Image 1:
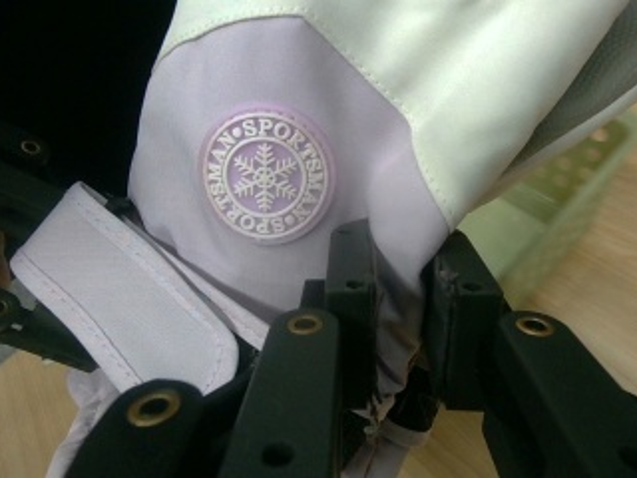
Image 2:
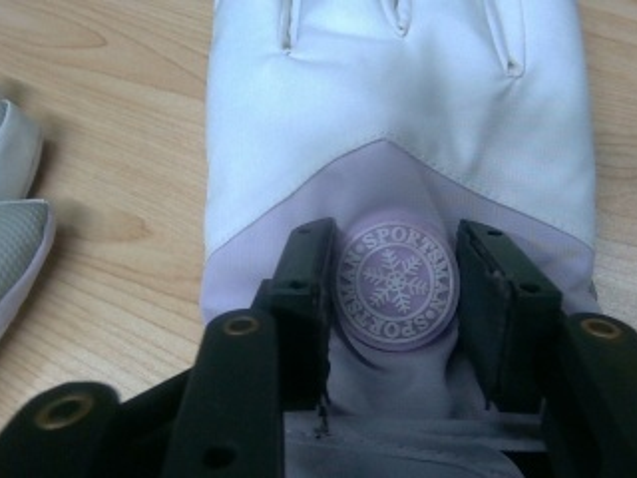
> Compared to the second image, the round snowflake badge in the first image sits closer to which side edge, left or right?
Left.
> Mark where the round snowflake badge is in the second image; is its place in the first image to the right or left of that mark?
Left.
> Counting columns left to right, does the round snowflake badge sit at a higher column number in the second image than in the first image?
Yes.
